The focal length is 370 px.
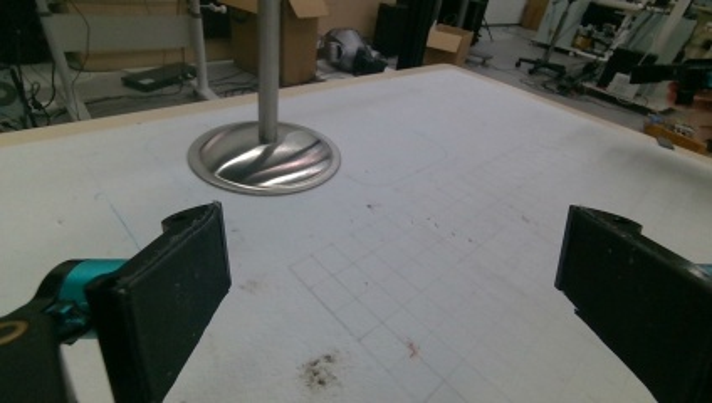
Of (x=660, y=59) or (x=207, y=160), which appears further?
(x=660, y=59)

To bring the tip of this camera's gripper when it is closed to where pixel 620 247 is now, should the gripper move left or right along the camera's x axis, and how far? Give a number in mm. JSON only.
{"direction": "right", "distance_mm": 45}

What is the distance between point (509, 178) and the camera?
1.314ft

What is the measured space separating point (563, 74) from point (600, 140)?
3310 mm

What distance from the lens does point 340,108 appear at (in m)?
0.50

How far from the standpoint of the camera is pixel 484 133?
1.634 feet

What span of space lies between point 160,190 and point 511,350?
0.942 feet

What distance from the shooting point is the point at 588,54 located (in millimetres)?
3483

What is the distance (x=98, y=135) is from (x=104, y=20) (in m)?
1.64

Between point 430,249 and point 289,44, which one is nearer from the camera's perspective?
point 430,249

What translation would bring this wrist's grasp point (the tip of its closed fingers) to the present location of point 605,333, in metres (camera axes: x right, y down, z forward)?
(0.045, 0.021, -0.035)

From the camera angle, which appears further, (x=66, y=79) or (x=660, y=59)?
(x=660, y=59)

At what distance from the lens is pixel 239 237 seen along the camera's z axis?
0.27 metres

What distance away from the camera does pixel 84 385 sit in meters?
0.17

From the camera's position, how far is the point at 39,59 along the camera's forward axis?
186.4 centimetres

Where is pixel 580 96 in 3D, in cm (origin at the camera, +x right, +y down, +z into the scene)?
(188.1, -88.4, 304.1)

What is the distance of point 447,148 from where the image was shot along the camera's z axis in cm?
44.2

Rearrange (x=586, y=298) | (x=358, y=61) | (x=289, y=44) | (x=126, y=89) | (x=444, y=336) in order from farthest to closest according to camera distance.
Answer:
(x=358, y=61) → (x=289, y=44) → (x=126, y=89) → (x=444, y=336) → (x=586, y=298)

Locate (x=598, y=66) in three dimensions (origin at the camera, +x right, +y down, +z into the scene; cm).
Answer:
(221.3, -123.7, 330.2)

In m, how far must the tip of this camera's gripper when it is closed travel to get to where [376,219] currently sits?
0.20

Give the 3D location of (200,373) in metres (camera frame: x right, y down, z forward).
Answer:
(-0.079, 0.088, 0.185)

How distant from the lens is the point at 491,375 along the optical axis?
8.14 inches

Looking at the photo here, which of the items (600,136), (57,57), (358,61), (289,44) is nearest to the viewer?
(600,136)

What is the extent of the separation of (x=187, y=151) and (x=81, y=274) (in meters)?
0.33

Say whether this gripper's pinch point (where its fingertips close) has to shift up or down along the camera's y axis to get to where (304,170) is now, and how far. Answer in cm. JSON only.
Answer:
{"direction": "up", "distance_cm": 3.7}

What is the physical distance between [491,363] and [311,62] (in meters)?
2.34
